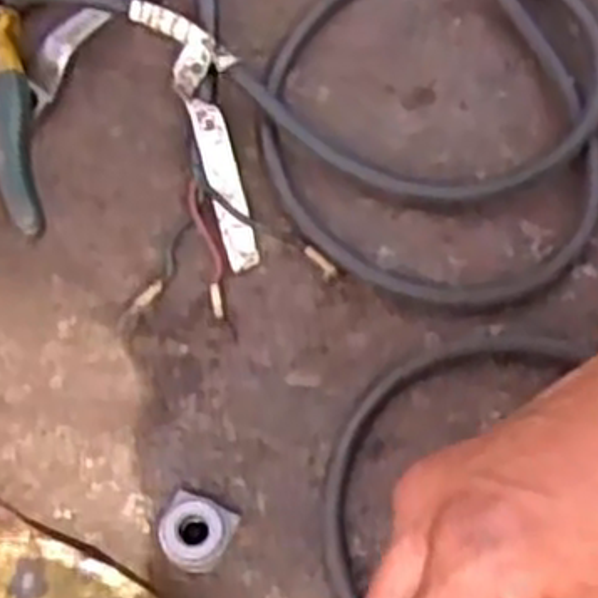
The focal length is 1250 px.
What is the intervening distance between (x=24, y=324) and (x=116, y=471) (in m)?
0.077

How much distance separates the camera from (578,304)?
1.758 feet

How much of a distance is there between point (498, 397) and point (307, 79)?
0.174 m

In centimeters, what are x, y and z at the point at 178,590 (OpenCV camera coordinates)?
(-4.7, 11.5, 48.6)

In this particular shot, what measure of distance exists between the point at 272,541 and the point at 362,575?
0.038 m

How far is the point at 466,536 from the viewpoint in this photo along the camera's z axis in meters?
0.312

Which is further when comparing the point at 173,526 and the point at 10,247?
the point at 10,247

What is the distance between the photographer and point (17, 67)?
55.5 cm

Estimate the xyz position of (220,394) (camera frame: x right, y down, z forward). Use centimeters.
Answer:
(-3.3, 4.0, 51.4)

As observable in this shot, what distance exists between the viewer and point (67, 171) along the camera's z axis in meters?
0.561

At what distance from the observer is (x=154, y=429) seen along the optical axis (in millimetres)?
509

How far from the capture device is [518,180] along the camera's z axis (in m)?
0.546

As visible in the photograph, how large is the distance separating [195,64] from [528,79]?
0.153 metres

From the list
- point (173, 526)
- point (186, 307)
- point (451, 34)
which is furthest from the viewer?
point (451, 34)

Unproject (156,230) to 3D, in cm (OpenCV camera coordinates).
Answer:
(-6.2, -3.0, 54.0)

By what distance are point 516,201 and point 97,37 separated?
0.668 feet

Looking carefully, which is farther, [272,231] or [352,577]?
[272,231]

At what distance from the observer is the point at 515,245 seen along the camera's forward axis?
1.788 ft

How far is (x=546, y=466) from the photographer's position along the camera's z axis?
0.320 meters

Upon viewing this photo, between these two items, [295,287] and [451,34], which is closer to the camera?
[295,287]

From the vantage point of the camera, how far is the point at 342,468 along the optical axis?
497 millimetres

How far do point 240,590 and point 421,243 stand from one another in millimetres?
168

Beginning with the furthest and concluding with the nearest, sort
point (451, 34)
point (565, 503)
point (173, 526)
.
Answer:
point (451, 34), point (173, 526), point (565, 503)
